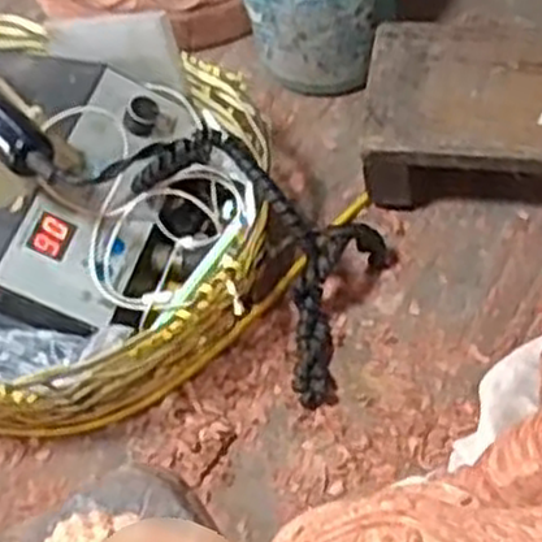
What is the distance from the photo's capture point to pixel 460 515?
0.322 metres

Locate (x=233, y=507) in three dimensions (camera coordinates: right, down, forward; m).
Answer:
(-0.021, 0.133, 0.530)

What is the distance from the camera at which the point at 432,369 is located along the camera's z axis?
21.90 inches

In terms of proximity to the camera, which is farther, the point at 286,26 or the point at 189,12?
the point at 189,12

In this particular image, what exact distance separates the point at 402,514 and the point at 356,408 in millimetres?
227

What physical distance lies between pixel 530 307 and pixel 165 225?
0.231 metres

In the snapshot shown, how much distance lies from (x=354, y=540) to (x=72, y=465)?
0.280 m

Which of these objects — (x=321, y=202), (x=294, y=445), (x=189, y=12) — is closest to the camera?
(x=294, y=445)

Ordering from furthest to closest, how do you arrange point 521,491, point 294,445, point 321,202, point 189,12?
point 189,12 > point 321,202 > point 294,445 > point 521,491

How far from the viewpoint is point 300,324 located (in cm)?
57.1

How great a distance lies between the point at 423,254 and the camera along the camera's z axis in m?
0.605

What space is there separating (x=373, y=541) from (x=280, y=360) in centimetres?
26.5

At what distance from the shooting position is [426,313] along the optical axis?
22.82 inches

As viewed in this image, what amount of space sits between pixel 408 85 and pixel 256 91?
0.151 metres

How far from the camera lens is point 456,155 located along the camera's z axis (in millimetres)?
566

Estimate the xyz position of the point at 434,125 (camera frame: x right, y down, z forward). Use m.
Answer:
(0.100, -0.089, 0.574)

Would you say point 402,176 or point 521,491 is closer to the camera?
point 521,491

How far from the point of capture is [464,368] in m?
0.552

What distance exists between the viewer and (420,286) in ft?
1.939

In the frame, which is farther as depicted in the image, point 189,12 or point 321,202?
point 189,12

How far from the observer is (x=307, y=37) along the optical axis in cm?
64.4

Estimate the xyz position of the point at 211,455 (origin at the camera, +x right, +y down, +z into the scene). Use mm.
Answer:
(-33, 105, 540)
